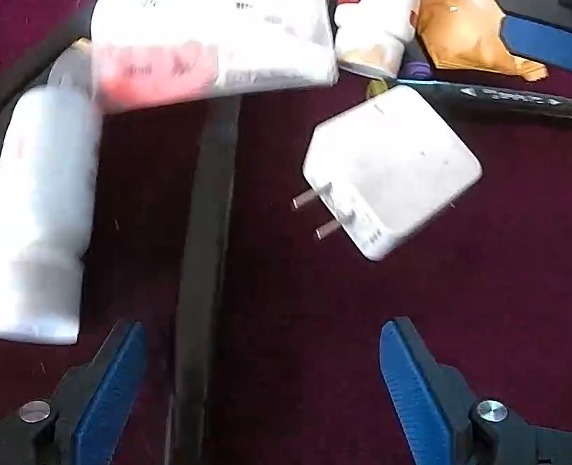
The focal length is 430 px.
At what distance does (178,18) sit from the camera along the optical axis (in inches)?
5.70

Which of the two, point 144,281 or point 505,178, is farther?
point 505,178

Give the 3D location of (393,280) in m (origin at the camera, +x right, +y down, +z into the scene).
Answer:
(0.038, 0.017, 0.146)

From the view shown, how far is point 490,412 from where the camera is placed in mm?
75

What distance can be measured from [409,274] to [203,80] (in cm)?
10.2

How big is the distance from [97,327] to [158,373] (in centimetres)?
2.5

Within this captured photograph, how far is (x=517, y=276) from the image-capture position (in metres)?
0.153

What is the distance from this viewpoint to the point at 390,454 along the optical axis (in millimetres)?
123

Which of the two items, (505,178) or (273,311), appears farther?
(505,178)

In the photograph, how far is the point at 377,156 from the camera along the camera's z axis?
0.138 m

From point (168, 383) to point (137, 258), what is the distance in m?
0.042

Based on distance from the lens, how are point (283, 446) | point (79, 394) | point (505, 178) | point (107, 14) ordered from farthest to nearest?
1. point (505, 178)
2. point (107, 14)
3. point (283, 446)
4. point (79, 394)

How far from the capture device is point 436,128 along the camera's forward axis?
14.6 cm

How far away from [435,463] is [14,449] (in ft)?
0.264

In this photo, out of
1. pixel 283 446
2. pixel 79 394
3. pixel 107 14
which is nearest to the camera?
pixel 79 394

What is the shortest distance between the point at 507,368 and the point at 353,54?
13.4 cm

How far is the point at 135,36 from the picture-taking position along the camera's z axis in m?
0.145

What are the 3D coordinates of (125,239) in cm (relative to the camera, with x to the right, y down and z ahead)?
(-5.4, 0.2, 13.7)

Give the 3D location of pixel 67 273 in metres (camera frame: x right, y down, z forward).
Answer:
(-0.065, 0.013, 0.115)

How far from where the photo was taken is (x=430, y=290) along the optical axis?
0.146m

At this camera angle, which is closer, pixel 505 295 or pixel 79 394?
pixel 79 394

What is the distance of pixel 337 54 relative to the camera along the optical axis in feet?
0.528

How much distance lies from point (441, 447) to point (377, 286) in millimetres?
75
